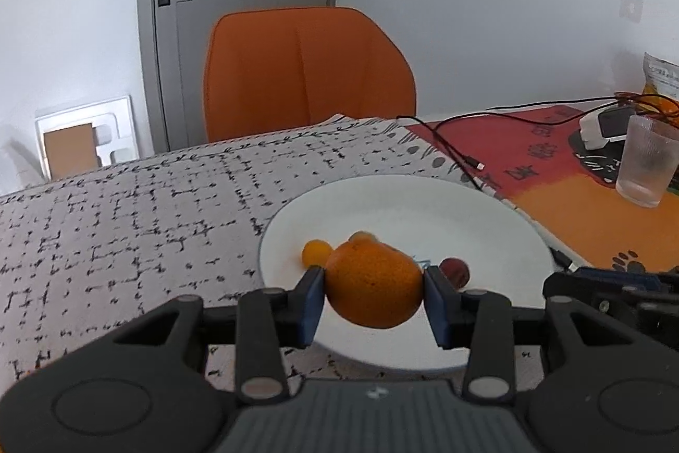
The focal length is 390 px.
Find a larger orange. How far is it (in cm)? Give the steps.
Pixel: (372, 282)
Edges: (325, 264), (419, 305)
Size in the image = √((419 - 325)² + (305 - 264)²) = 103 px
Real size ≈ 3.6 cm
Depth = focal length × real size / size in the image = 390 × 3.6 / 103 = 13.6 cm
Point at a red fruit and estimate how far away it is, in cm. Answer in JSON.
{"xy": [456, 266], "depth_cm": 26.5}
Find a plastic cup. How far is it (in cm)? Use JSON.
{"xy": [653, 150], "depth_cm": 38.0}
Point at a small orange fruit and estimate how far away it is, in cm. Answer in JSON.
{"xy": [315, 247], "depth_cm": 27.7}
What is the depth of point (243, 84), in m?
0.672
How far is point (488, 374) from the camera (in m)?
0.063
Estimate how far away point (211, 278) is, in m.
0.268
